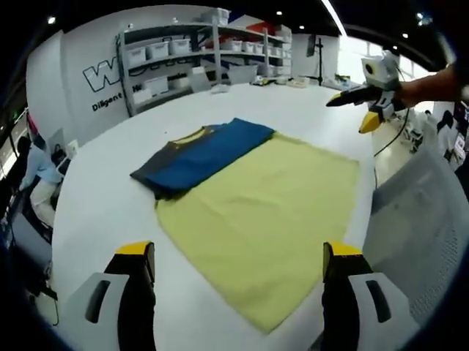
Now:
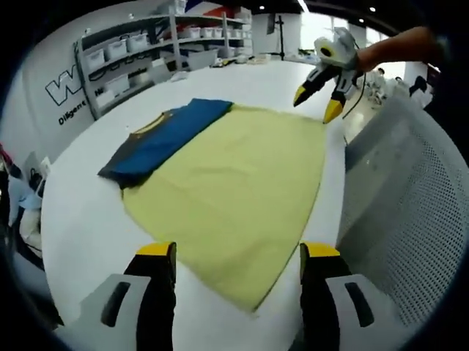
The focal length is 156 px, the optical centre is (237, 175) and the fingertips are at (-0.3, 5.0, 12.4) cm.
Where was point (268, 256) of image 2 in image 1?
[289, 291]
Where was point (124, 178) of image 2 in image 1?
[159, 189]
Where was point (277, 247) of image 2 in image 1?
[297, 285]
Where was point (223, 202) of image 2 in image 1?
[256, 235]
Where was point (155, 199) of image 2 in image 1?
[191, 218]
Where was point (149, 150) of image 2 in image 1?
[188, 165]
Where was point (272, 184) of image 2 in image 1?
[303, 224]
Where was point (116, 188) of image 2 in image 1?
[151, 196]
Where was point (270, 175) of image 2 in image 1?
[303, 214]
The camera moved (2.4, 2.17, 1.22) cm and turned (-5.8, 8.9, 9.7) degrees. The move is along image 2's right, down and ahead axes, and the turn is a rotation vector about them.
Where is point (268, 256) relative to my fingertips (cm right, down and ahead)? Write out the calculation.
Same point in image 1: (289, 291)
Lens distortion: too large to triangulate
Estimated depth ≈ 13.8 cm
Right of the camera ≈ 3.1 cm
Down from the camera ≈ 8.1 cm
Offset = (right, down, depth) − fingertips = (3.1, 8.1, 13.8) − (-0.3, 5.0, 12.4) = (3.4, 3.1, 1.4) cm
Between the fingers? no
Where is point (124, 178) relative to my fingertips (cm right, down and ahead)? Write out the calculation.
Same point in image 1: (159, 189)
Lens distortion: too large to triangulate
Estimated depth ≈ 21.8 cm
Right of the camera ≈ -19.7 cm
Down from the camera ≈ 0.6 cm
Offset = (right, down, depth) − fingertips = (-19.7, 0.6, 21.8) − (-0.3, 5.0, 12.4) = (-19.4, -4.4, 9.4) cm
Between the fingers? no
